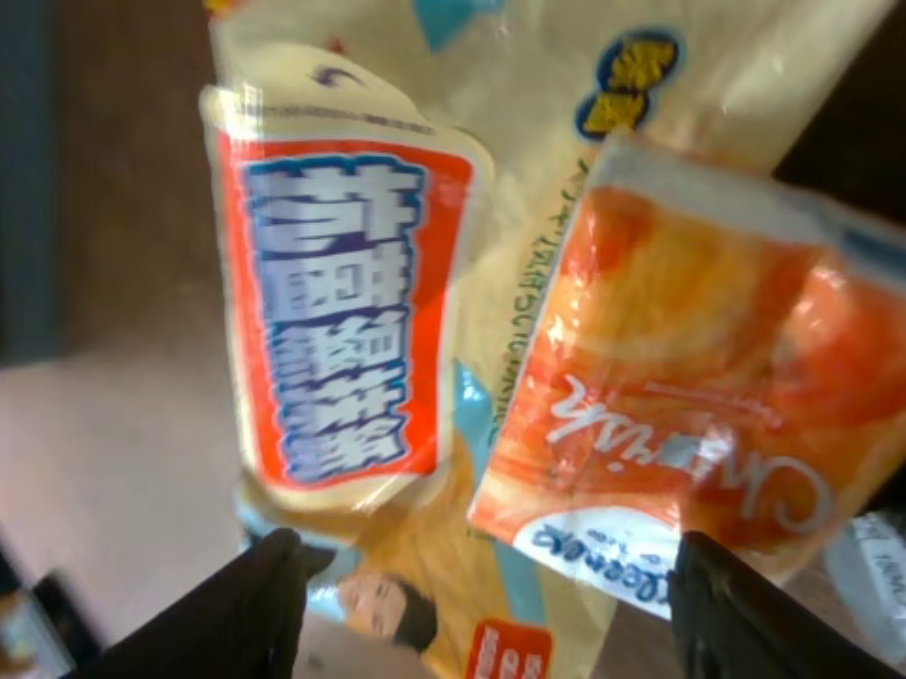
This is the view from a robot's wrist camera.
Q1. how far sideways is the orange-and-white packet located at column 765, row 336 from the tool tip
(A) left 0.035 metres
(B) right 0.035 metres
A1. (B) right 0.035 metres

Q2. Give the depth of the orange-and-white packet relative to the camera.
(A) 0.075 metres
(B) 0.367 metres
(C) 0.216 metres
(D) 0.127 metres
A2. (A) 0.075 metres

